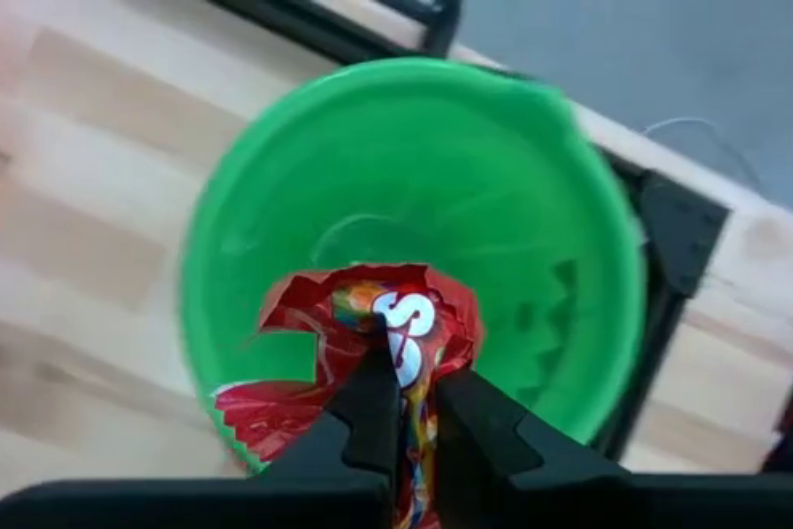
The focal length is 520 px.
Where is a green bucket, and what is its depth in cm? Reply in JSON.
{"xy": [418, 161], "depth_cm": 25.9}
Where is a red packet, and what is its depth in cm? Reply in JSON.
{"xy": [423, 314], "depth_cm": 10.0}
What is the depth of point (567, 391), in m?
0.210
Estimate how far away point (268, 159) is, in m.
0.186
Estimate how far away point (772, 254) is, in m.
0.351
